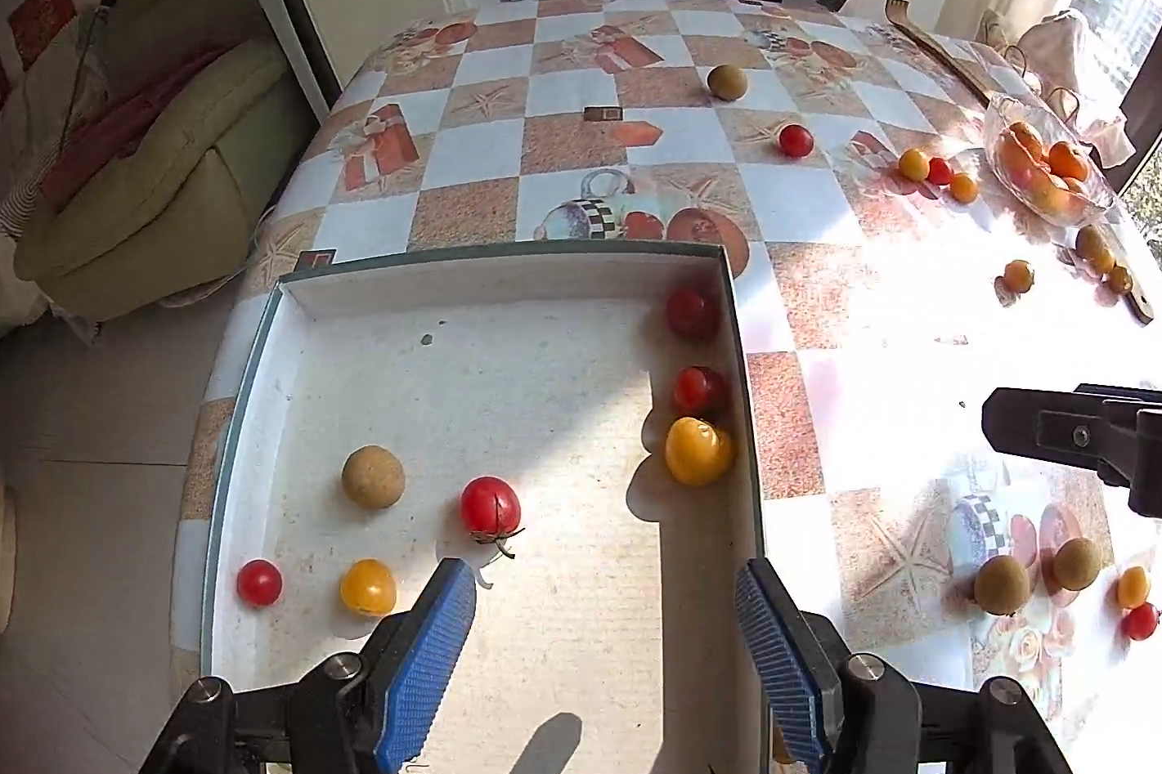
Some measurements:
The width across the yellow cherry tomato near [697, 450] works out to 1.0 inches.
